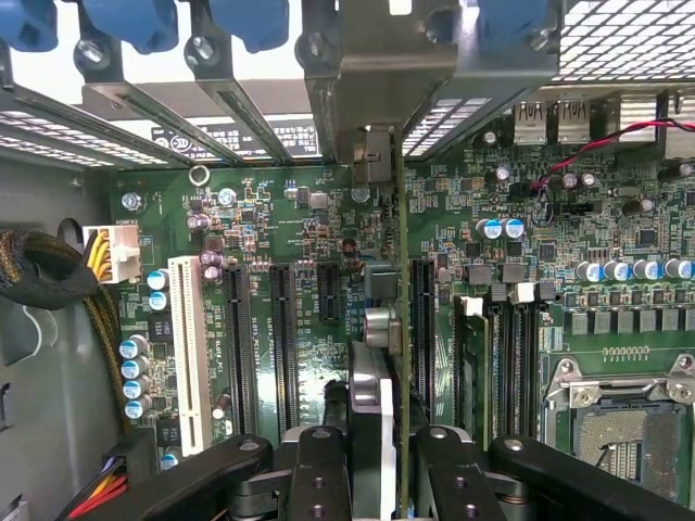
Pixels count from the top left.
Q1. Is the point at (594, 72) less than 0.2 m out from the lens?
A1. Yes

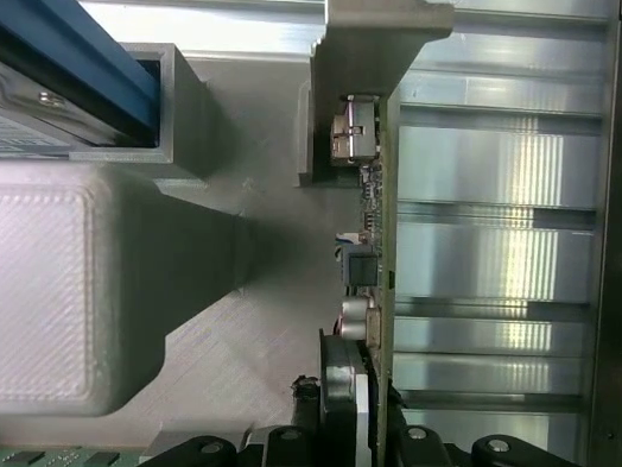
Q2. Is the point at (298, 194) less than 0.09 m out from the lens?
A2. No

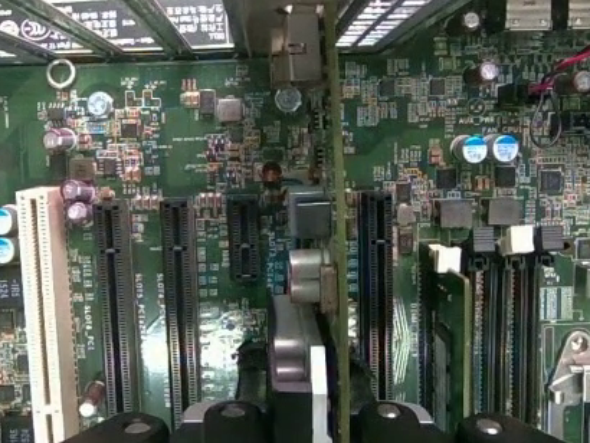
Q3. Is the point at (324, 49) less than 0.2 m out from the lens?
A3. Yes

